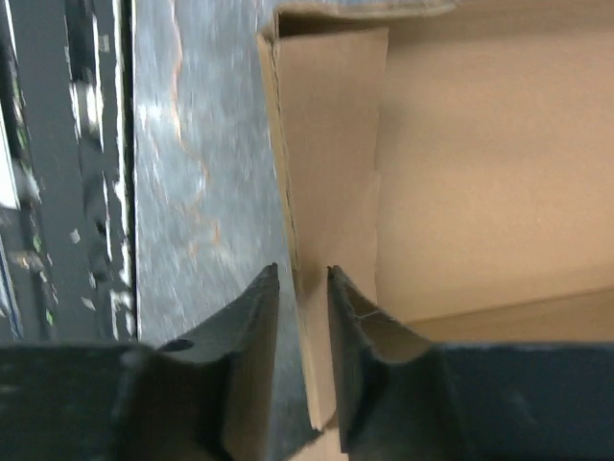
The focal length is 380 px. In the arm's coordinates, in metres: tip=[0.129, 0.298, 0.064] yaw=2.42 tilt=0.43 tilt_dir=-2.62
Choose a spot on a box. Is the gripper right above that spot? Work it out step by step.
Box: at (442, 134)
Spot straight below the gripper: (302, 274)
Offset right in the picture ≈ 0.076 m
Offset up in the picture ≈ 0.041 m
Picture right, in the arm's axes = (cos(yaw), sin(yaw)) = (cos(2.42), sin(2.42)) = (-0.751, 0.661)
Picture up, in the arm's axes = (-sin(yaw), cos(yaw)) = (-0.661, -0.751)
Move = offset right × picture right + offset up × picture up = 0.076 × (-0.751, 0.661) + 0.041 × (-0.661, -0.751) = (-0.084, 0.019) m
Target = tip + move = (0.129, 0.298) + (-0.084, 0.019) = (0.045, 0.317) m
Length of the move = √((-0.084)² + 0.019²) = 0.086 m
Lined up (within 0.02 m)? 0.086 ≥ 0.02, so no
